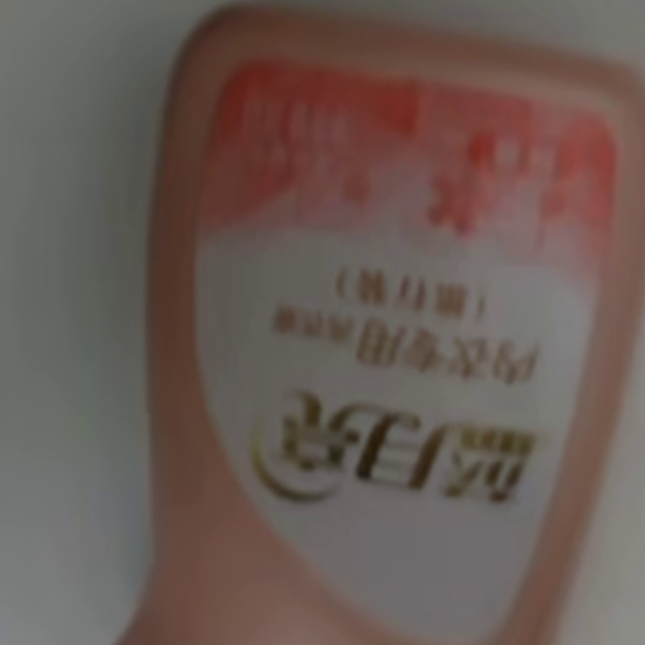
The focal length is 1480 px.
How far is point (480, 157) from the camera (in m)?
0.145
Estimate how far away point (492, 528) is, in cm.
15.1
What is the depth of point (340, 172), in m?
0.147
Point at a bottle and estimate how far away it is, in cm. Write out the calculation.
Position in the image: (404, 221)
Edges: (153, 454), (585, 522)
Size in pixels = √((585 - 153)² + (522 - 454)²) = 437 px
Physical size ≈ 4.7 cm
Depth = focal length · physical size / size in pixels = 1480 · 4.7 / 437 = 15.9 cm
